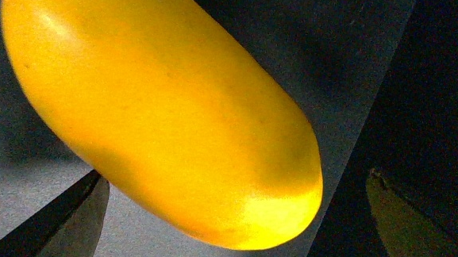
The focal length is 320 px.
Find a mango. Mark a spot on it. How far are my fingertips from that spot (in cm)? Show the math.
Where the fingertips would meet: pixel (229, 172), depth ≈ 10.0 cm
Mango: pixel (156, 93), depth ≈ 7.1 cm
Ahead = object depth - fingertip depth = 7.1 - 10.0 = -2.9 cm
Right of the fingertips ≈ -1.9 cm
Down from the fingertips ≈ -2.4 cm
Straight-line distance = sqrt(ahead^2 + right^2 + down^2) = sqrt((-2.9)^2 + (-1.9)^2 + (-2.4)^2) = 4.2 cm
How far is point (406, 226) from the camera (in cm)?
8.0
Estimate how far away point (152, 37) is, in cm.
7.1
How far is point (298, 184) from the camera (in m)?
0.086
